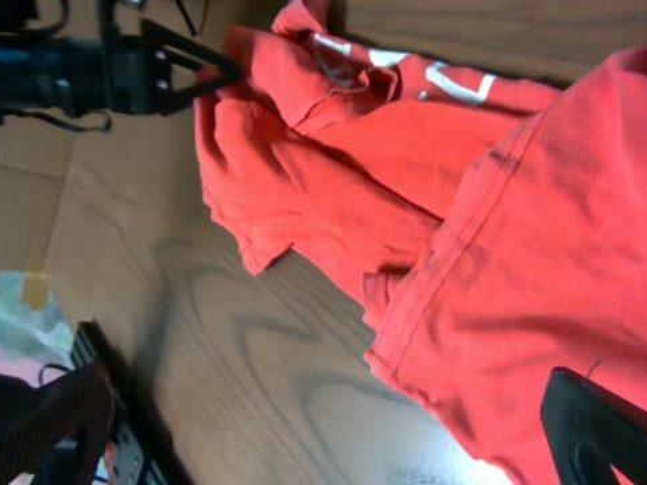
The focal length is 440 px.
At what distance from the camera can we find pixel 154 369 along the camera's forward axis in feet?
1.653

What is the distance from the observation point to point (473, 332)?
0.712ft

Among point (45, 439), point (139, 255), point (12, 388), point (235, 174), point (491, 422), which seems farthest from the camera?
point (139, 255)

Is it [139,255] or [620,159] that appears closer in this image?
[620,159]

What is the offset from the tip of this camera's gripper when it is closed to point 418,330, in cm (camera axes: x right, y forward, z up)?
(5.0, 13.7, -1.3)

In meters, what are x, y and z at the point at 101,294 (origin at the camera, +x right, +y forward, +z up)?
(-0.332, 0.657, -0.078)

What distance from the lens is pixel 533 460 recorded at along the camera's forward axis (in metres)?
0.206

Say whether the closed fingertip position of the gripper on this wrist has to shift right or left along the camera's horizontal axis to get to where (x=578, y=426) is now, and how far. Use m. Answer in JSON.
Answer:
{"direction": "right", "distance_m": 0.048}

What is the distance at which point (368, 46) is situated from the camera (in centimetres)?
32.8

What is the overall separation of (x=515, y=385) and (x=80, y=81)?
35.9cm

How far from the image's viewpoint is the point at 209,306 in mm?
437

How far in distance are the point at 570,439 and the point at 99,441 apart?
0.096 metres

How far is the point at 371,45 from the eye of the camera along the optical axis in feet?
1.074

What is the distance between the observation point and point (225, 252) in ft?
1.412

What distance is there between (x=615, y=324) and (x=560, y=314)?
0.070 feet

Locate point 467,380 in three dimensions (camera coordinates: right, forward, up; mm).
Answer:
(73, 222, -71)

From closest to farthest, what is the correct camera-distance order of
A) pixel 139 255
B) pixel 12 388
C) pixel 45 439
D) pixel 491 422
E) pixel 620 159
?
pixel 45 439 < pixel 620 159 < pixel 491 422 < pixel 12 388 < pixel 139 255

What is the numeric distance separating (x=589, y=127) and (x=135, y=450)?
1.566ft

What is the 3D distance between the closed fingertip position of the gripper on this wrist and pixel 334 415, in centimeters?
22.6

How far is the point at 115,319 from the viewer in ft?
1.987

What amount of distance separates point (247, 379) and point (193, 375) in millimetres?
93

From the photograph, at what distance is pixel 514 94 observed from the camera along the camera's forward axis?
9.05 inches

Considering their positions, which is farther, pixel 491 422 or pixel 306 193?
pixel 306 193

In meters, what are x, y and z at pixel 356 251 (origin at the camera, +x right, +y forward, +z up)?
(0.021, 0.278, -0.006)

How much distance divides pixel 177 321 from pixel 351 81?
1.034 ft

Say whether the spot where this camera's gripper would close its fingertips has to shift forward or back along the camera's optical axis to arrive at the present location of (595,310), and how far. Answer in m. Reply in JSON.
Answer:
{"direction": "forward", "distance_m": 0.091}
